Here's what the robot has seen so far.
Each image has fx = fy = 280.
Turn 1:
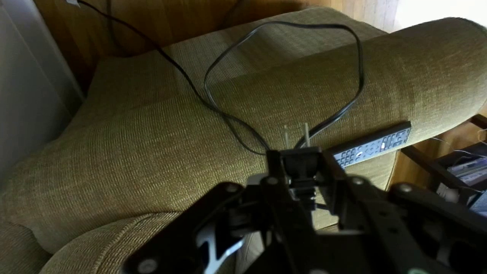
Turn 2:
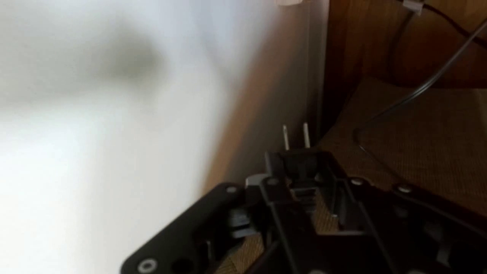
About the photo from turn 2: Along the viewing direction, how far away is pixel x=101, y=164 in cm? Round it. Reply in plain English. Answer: Somewhere near 22 centimeters.
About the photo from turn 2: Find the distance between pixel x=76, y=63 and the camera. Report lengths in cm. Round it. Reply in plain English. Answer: Around 19 centimeters.
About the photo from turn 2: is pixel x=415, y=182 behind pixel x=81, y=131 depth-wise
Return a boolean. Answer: true
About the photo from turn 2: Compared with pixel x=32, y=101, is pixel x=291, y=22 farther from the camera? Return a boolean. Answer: true
